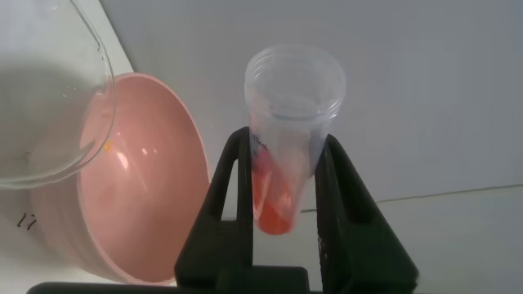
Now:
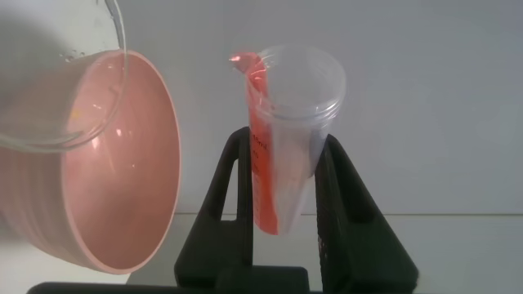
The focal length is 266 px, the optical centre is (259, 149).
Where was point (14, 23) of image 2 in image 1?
[37, 70]
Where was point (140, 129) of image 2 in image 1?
[164, 145]
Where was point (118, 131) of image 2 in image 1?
[144, 150]
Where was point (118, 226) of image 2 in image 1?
[156, 240]
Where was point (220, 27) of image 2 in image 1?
[224, 31]
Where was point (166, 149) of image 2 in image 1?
[191, 160]
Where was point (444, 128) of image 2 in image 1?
[494, 87]
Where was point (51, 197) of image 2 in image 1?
[75, 222]
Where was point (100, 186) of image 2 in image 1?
[136, 204]
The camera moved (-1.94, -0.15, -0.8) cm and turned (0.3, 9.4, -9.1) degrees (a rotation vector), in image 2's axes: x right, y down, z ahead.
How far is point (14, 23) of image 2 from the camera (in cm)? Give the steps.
In image 1: (37, 70)
Lens distortion: small
With the camera's turn undone = (37, 70) rotated by (-0.3, -9.4, 9.1) degrees = (-30, 15)
Disparity in x = -30 - 14 = -44 px
Pixels from centre = -30 - 259 = -289 px
Depth = (focal length * move right - pixels from centre * move ahead) / disparity = (266 * (-1.94) - (-289) * (-0.8)) / (-44) = (-516.04 - 231.2) / (-44) = -747.24 / (-44) = 17.0 cm
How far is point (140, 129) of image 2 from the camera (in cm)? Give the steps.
In image 1: (164, 145)
Lens distortion: small
With the camera's turn undone = (164, 145) rotated by (-0.3, -9.4, 9.1) degrees = (113, 126)
Disparity in x = 113 - 140 = -27 px
Pixels from centre = 113 - 259 = -146 px
Depth = (focal length * move right - pixels from centre * move ahead) / disparity = (266 * (-1.94) - (-146) * (-0.8)) / (-27) = (-516.04 - 116.8) / (-27) = -632.84 / (-27) = 23.4 cm
